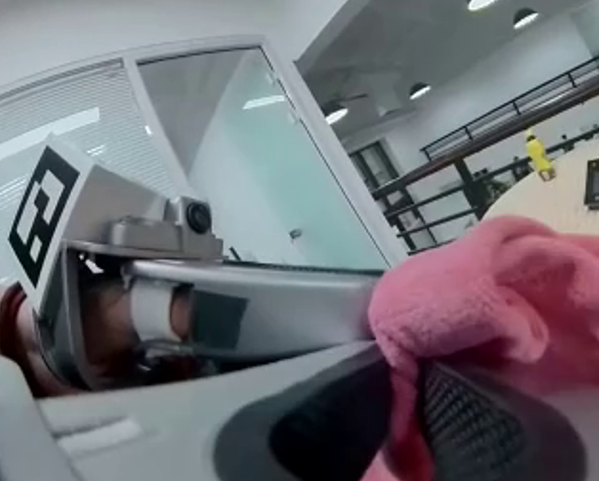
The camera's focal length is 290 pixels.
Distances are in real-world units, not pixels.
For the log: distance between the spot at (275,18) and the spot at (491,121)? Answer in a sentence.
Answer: The estimated distance from the spot at (491,121) to the spot at (275,18) is 6.22 m.
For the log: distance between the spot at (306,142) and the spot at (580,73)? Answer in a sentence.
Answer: The estimated distance from the spot at (580,73) to the spot at (306,142) is 6.99 m.
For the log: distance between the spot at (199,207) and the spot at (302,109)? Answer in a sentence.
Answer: The estimated distance from the spot at (302,109) to the spot at (199,207) is 2.19 m.
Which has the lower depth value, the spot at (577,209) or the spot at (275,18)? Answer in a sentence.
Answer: Depth-wise, of the spot at (577,209) and the spot at (275,18), the nearer is the spot at (577,209).
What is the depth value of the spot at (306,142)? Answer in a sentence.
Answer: The depth at the spot at (306,142) is 2.23 m.
